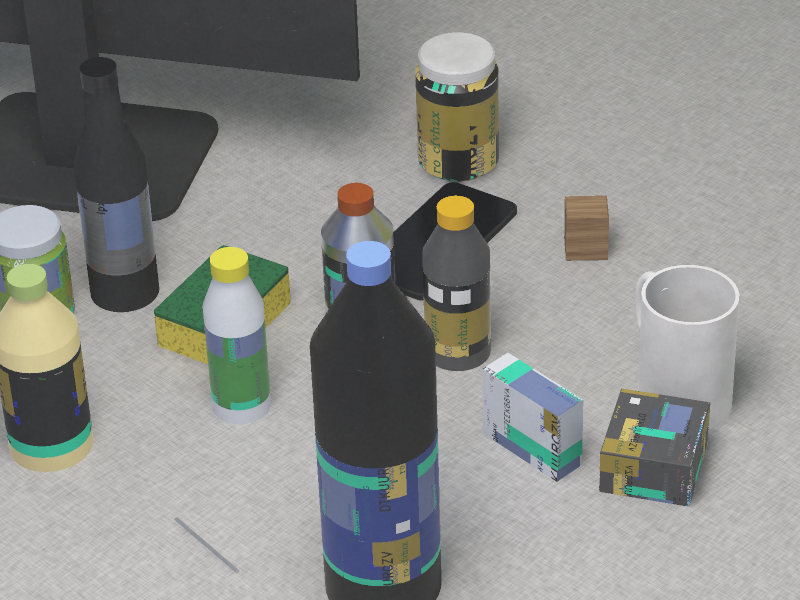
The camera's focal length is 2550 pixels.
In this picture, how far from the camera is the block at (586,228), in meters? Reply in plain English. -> 2.21 m.
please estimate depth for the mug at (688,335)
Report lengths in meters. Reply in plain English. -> Somewhere near 1.99 m.
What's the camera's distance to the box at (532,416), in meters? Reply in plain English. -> Its depth is about 1.99 m.
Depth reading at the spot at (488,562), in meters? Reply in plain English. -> That's 1.94 m.
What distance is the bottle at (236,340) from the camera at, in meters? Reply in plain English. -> 2.02 m from the camera.
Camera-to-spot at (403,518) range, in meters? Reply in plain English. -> 1.83 m.
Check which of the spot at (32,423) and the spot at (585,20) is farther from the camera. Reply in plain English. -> The spot at (585,20) is farther.
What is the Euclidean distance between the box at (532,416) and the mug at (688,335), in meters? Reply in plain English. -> They're about 0.14 m apart.
